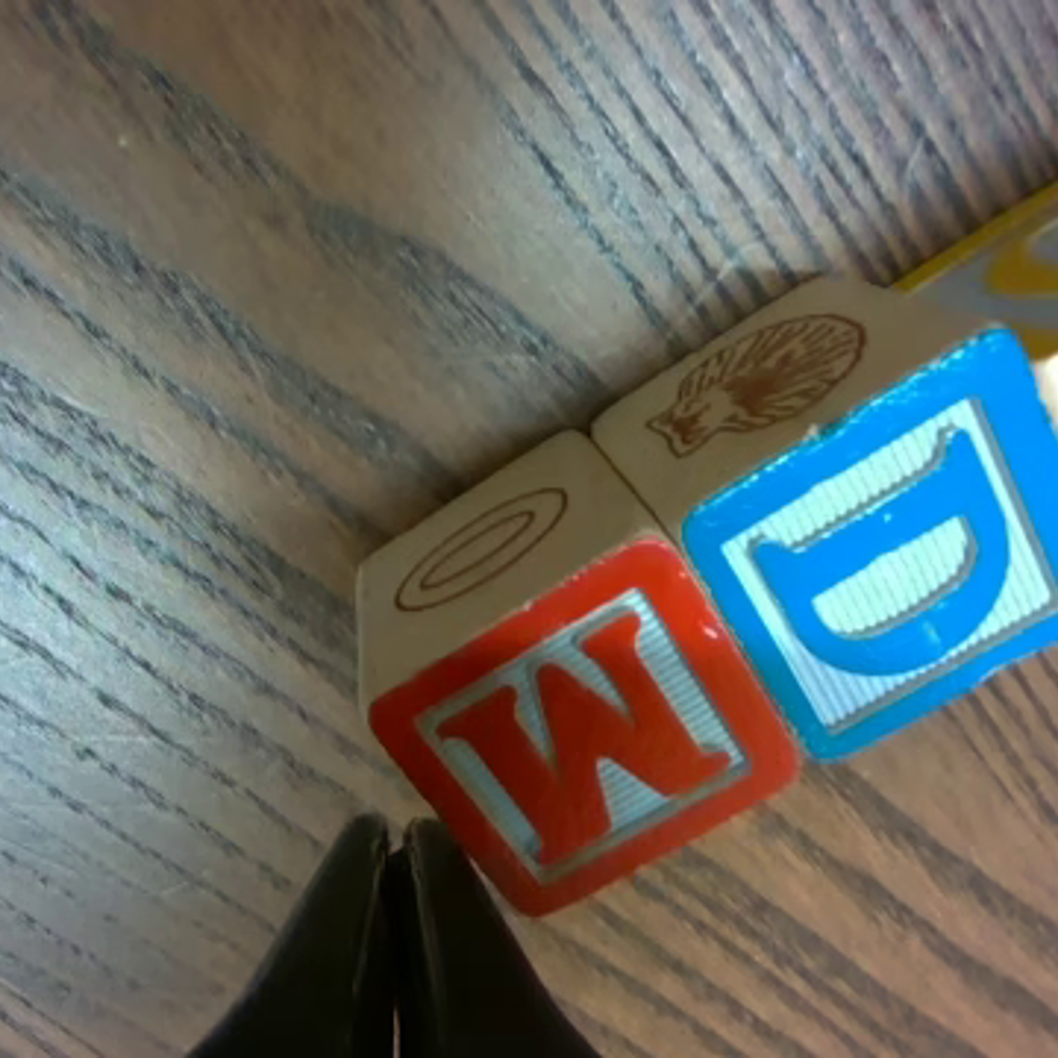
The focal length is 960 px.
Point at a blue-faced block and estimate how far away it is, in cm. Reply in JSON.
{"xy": [841, 456], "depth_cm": 7.5}
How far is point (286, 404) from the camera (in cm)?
10.3
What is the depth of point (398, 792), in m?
0.12
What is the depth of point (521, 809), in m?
0.09
